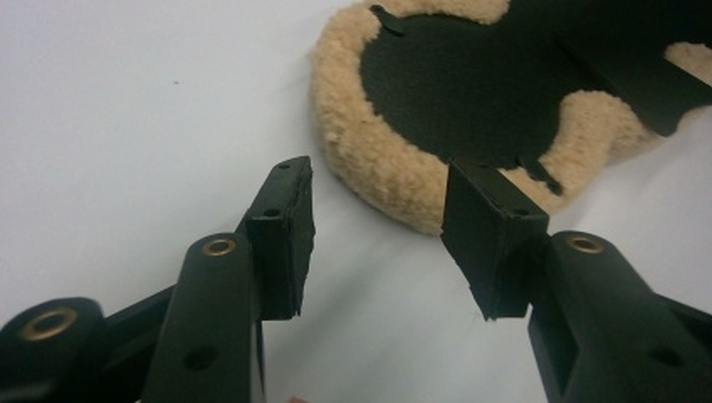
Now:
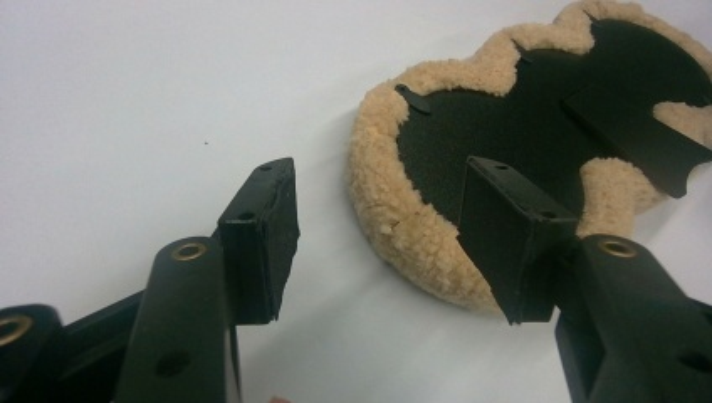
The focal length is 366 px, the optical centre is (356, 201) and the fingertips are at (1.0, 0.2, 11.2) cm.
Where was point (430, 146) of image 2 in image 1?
[400, 67]
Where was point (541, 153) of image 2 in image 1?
[522, 83]
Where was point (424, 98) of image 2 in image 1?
[399, 20]
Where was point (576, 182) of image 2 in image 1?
[553, 113]
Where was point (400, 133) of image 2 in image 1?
[365, 49]
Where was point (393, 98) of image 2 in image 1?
[364, 16]
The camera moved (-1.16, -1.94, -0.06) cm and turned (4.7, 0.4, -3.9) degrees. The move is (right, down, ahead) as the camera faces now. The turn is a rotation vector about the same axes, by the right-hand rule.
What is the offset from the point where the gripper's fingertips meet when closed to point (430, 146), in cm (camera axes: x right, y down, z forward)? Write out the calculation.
Same point in image 1: (400, 67)
Lens distortion: small
Corrected for the turn = (400, 67) rotated by (-4.7, -0.4, 3.9) degrees = (404, 103)
Shift in y = 103 - 146 = -43 px
Pixels from centre = 103 - 201 = -98 px
Depth = (focal length × move down - pixels from centre × move ahead) / shift = (366 × (-1.94) - (-98) × (-0.06)) / (-43) = (-710.04 - 5.88) / (-43) = -715.92 / (-43) = 16.6 cm
Right of the camera = (x - centre x) × depth / focal length = (430 - 356) × 16.6 / 366 = 3.4 cm
Down from the camera = (y - centre y) × depth / focal length = (146 - 201) × 16.6 / 366 = -2.5 cm
From the fingertips = (right, down, depth) - fingertips = (3.4, -2.5, 16.6) - (1.0, 0.2, 11.2) = (2.4, -2.7, 5.4) cm
Between the fingers? no
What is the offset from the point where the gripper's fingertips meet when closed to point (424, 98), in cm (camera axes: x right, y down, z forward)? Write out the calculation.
Same point in image 1: (399, 20)
Lens distortion: small
Corrected for the turn = (399, 20) rotated by (-4.7, -0.4, 3.9) degrees = (406, 59)
Shift in y = 59 - 98 = -39 px
Pixels from centre = 59 - 201 = -142 px
Depth = (focal length × move down - pixels from centre × move ahead) / shift = (366 × (-1.94) - (-142) × (-0.06)) / (-39) = (-710.04 - 8.52) / (-39) = -718.56 / (-39) = 18.4 cm
Right of the camera = (x - centre x) × depth / focal length = (424 - 356) × 18.4 / 366 = 3.4 cm
Down from the camera = (y - centre y) × depth / focal length = (98 - 201) × 18.4 / 366 = -5.2 cm
From the fingertips = (right, down, depth) - fingertips = (3.4, -5.2, 18.4) - (1.0, 0.2, 11.2) = (2.4, -5.4, 7.2) cm
Between the fingers? no
